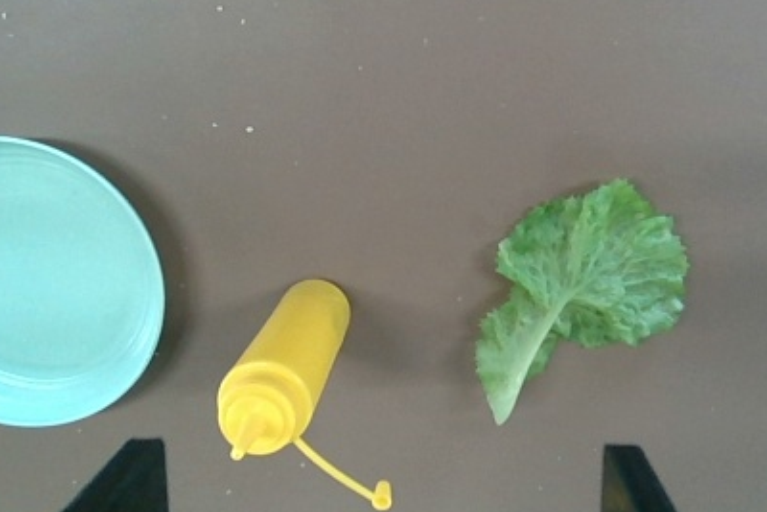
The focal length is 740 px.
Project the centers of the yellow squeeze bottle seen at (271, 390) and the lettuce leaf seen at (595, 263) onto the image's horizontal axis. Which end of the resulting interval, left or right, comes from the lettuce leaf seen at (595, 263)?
right
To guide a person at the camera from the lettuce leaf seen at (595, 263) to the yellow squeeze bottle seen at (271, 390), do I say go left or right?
left
